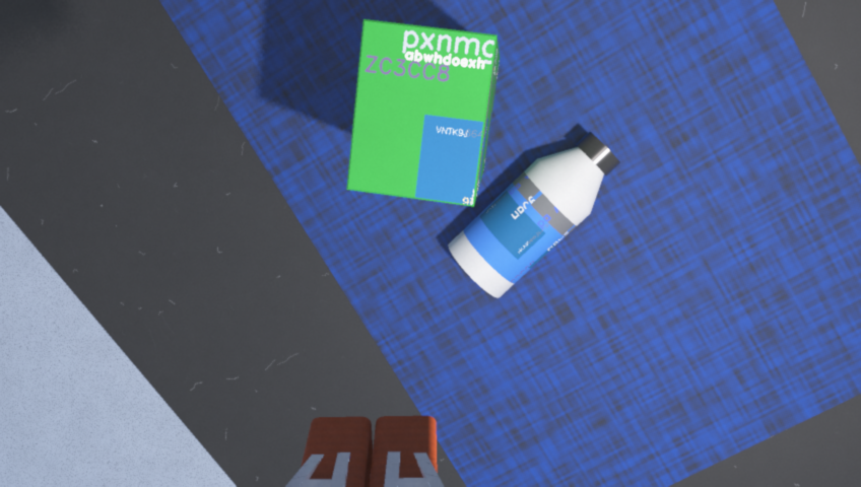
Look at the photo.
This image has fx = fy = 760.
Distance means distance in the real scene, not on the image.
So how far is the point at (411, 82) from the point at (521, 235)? 19 cm
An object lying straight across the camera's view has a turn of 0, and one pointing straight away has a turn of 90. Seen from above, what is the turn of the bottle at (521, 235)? 45 deg
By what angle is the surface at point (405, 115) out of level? 0 deg
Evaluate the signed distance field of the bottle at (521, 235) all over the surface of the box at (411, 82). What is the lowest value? 2 cm
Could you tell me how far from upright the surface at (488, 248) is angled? 73 deg
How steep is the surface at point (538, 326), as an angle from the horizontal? 0 deg
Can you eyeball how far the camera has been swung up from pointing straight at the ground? 12 deg
